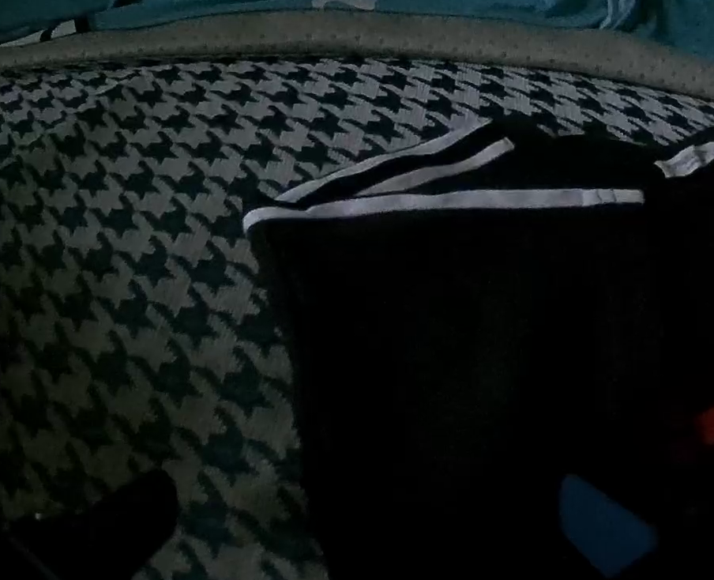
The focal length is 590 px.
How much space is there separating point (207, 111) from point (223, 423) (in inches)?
6.48

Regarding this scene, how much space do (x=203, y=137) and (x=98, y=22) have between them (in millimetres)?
144

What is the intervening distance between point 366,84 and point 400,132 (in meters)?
0.045

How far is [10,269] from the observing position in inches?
8.43

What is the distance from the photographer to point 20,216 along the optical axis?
0.233m

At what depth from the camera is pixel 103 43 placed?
0.306 metres

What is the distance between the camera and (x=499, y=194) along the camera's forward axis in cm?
19.7

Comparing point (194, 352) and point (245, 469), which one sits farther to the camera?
point (194, 352)

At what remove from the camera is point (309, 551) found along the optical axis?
0.149 meters

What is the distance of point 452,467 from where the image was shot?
0.153m

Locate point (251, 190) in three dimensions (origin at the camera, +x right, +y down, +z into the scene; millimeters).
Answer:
(-43, -41, 234)

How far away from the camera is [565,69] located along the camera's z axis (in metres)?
0.288

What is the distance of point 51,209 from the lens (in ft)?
0.770

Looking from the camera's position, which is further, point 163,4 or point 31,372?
point 163,4

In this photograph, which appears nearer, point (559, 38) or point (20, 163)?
point (20, 163)

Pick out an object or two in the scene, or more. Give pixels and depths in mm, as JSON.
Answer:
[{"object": "houndstooth cover", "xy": [79, 269], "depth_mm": 213}]

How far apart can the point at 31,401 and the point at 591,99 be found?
28.3 cm

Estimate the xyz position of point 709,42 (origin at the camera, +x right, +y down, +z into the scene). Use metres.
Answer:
(0.209, -0.153, 0.283)
